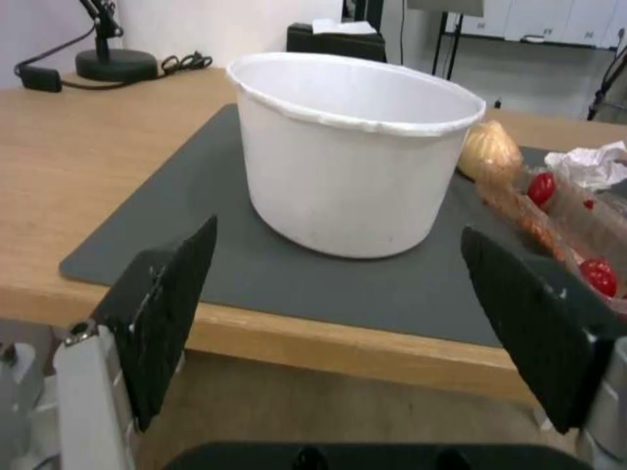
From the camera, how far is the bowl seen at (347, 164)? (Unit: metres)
I'd say 0.217 metres.

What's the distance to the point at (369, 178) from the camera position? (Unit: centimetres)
I'd estimate 22.3 centimetres.

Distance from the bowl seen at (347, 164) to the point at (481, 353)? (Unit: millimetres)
Best guess: 130 millimetres.

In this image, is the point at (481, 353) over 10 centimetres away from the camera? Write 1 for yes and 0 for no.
1

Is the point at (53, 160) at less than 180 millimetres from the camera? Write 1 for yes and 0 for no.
0

